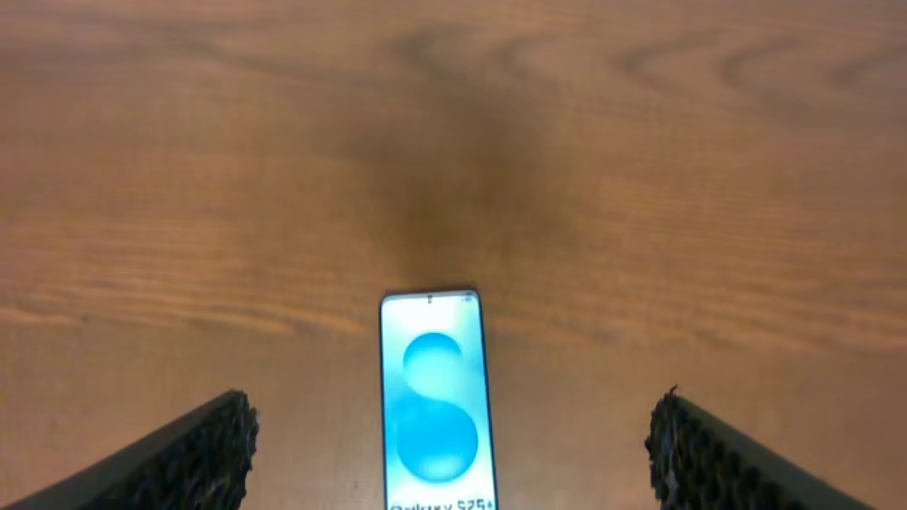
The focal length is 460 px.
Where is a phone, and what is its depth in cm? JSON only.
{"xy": [440, 448], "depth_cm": 31.5}
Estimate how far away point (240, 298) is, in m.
0.351
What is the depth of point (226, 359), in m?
0.339
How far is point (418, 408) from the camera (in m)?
0.323
